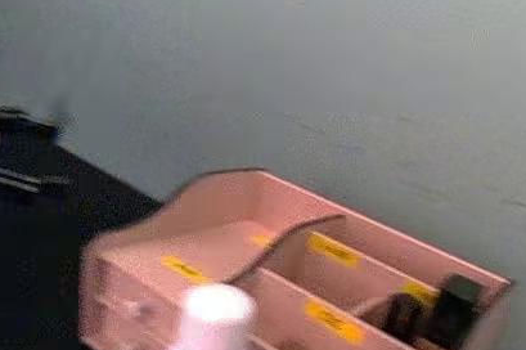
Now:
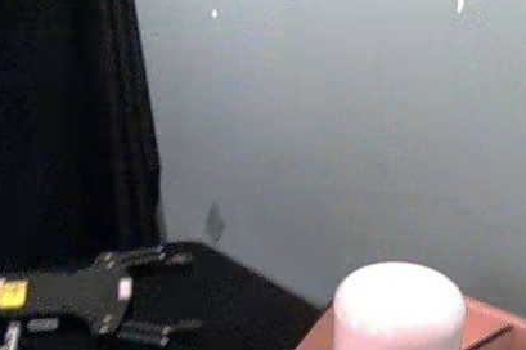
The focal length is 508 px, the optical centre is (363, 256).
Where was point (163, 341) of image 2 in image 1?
[31, 189]
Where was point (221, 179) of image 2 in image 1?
[71, 70]
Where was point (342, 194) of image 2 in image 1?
[205, 102]
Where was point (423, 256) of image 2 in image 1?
[275, 166]
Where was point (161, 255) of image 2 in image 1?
[23, 114]
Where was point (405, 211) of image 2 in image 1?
[264, 124]
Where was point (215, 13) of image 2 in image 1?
out of view
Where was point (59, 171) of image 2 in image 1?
out of view
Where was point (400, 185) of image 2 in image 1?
[262, 100]
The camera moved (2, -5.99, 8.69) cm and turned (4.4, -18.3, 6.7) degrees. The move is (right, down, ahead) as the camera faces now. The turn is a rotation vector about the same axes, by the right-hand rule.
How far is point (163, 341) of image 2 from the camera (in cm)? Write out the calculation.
Match in image 1: (31, 189)
Lens distortion: small
With the camera's turn undone = (31, 189) rotated by (-4.4, 18.3, -6.7) degrees = (226, 260)
Shift in y = 260 - 341 = -81 px
Pixels from centre = 260 - 256 = 4 px
Depth = (focal length · move down - pixels from centre · move ahead) / shift = (508 · (-5.99) - 4 · 8.69) / (-81) = (-3042.92 - 34.76) / (-81) = -3077.68 / (-81) = 38.0 cm
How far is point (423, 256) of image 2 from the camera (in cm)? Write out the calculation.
Match in image 1: (275, 166)
Lens distortion: small
With the camera's turn undone = (275, 166) rotated by (-4.4, 18.3, -6.7) degrees = (431, 208)
Shift in y = 208 - 256 = -48 px
Pixels from centre = 208 - 256 = -48 px
Depth = (focal length · move down - pixels from centre · move ahead) / shift = (508 · (-5.99) - (-48) · 8.69) / (-48) = (-3042.92 - (-417.12)) / (-48) = -2625.8 / (-48) = 54.7 cm
